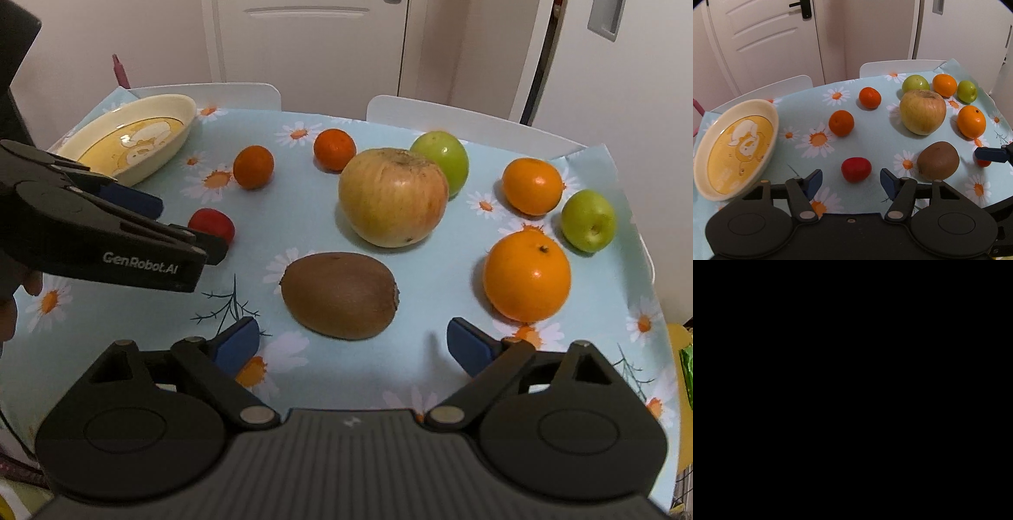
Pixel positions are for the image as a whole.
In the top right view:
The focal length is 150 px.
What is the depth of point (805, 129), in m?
0.235
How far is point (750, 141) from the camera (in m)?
0.217
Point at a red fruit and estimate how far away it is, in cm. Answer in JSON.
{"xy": [856, 169], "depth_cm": 16.5}
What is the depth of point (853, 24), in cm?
69.0
